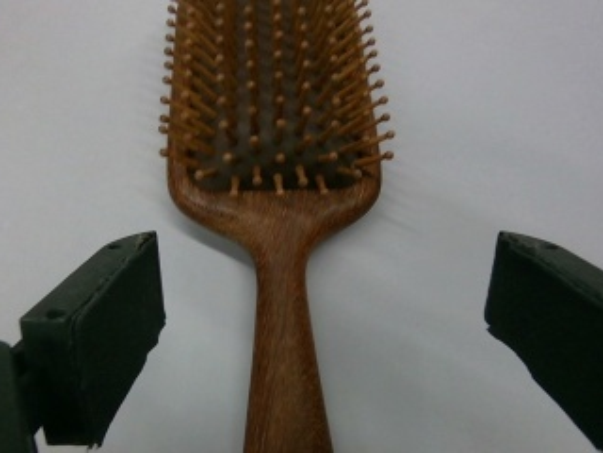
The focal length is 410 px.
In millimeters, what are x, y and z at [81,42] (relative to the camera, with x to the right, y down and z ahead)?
(-102, -86, 186)

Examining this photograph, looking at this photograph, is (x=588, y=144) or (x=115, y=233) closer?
(x=115, y=233)

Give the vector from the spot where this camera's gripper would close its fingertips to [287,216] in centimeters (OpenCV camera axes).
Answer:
(-1.0, -1.0, 3.6)

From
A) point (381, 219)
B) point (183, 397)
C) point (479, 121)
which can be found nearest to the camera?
point (183, 397)

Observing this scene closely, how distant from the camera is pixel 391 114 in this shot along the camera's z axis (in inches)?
7.45

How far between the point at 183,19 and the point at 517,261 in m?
0.157

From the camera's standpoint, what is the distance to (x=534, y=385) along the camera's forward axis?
0.151 metres

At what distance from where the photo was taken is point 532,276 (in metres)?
0.083

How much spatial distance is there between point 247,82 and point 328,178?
0.050m

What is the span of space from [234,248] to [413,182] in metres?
0.081

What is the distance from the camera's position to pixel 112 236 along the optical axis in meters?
0.154

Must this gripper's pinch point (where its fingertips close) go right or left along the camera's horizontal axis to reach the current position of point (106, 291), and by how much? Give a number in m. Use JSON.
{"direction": "left", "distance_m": 0.039}

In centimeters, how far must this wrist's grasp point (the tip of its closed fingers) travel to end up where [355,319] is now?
5.1

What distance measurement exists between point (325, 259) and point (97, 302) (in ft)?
0.335

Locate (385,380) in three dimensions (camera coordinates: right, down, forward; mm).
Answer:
(30, 54, 146)

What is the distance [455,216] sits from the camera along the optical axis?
173 mm

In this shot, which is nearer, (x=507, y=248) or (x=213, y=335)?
(x=507, y=248)

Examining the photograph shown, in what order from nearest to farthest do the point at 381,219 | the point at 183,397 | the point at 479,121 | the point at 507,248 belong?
the point at 507,248 → the point at 183,397 → the point at 381,219 → the point at 479,121

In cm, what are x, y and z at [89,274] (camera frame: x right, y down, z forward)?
(-3.9, 0.9, 7.4)

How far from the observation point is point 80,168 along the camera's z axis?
16.3cm

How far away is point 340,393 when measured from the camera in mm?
143

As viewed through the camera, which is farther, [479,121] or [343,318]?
[479,121]

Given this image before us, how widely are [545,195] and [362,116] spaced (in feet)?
0.301

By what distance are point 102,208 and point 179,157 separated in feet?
0.128

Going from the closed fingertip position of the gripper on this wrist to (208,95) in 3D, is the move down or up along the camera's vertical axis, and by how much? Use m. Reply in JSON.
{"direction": "up", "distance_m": 0.056}

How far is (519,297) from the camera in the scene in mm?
87

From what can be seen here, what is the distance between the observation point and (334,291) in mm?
155
